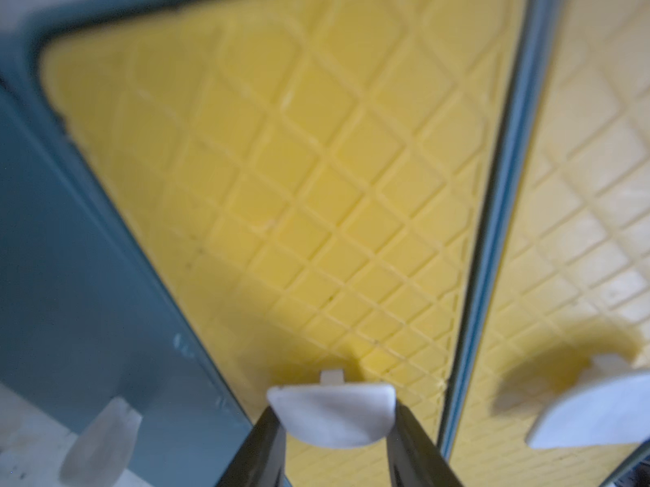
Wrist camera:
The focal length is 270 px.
What's the 3D distance the surface at x=367, y=101 to the white handle at x=329, y=415? 2.9 inches
i need the depth for the surface at x=391, y=421 3.0 inches
How far off is the white handle at x=329, y=415 from whoever took this picture? 3.0 inches
Depth ordering question: the surface at x=326, y=457 in front of the surface at x=277, y=48 relative to the camera? Write 1 for yes and 0 for no. 0
